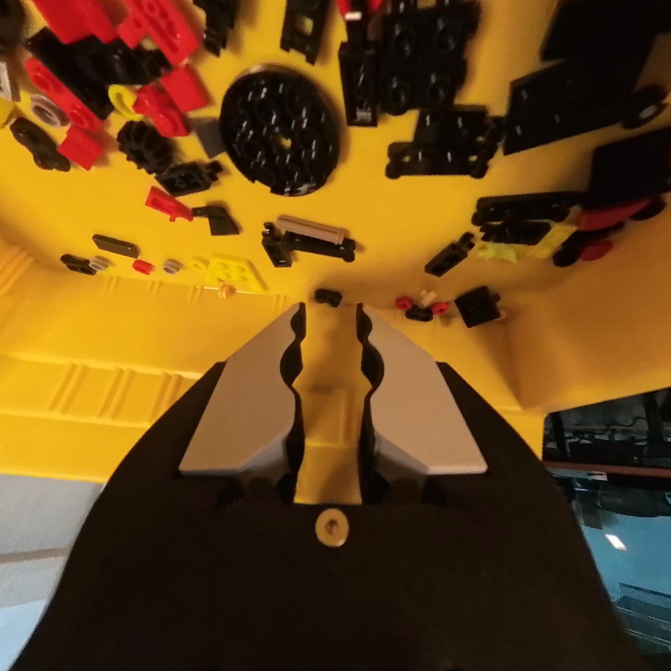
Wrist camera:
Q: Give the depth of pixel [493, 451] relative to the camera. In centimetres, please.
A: about 6.8 centimetres
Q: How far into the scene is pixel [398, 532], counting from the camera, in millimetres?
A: about 49 millimetres
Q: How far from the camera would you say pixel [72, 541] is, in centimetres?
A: about 174.4 centimetres
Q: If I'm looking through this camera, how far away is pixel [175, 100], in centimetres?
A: about 7.0 centimetres
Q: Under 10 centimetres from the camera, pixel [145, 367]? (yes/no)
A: no
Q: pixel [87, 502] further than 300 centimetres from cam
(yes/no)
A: no
